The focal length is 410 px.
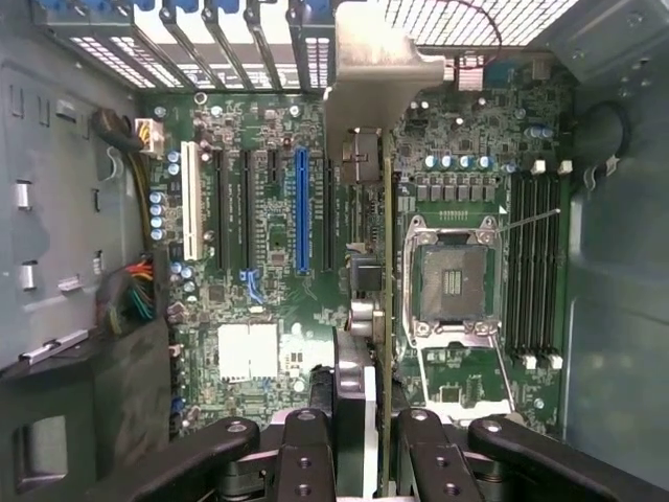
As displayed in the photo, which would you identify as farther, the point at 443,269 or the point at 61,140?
the point at 443,269

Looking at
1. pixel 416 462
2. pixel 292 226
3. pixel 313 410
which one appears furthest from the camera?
pixel 292 226

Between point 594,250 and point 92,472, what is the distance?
338 millimetres

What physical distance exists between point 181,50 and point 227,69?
0.035 metres

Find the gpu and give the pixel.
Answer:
(368, 276)

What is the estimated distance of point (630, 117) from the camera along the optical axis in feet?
0.829

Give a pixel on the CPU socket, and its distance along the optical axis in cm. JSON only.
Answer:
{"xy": [451, 276], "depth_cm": 31.7}

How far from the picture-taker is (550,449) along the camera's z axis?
9.0cm

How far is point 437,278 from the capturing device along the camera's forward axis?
0.317 meters

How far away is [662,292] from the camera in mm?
228

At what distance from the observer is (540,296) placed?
1.049ft

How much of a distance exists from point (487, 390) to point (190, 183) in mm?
278

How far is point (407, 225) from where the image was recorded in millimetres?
315

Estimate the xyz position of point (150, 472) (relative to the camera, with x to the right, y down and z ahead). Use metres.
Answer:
(-0.036, 0.043, 0.080)

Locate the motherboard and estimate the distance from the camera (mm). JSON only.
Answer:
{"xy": [262, 260], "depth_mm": 315}

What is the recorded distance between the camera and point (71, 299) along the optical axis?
0.228 meters

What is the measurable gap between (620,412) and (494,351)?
0.088 metres

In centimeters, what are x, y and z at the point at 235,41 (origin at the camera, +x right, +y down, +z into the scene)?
(-5.2, -11.5, 21.9)

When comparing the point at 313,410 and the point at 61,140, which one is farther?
the point at 61,140

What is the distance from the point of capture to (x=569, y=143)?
311 millimetres
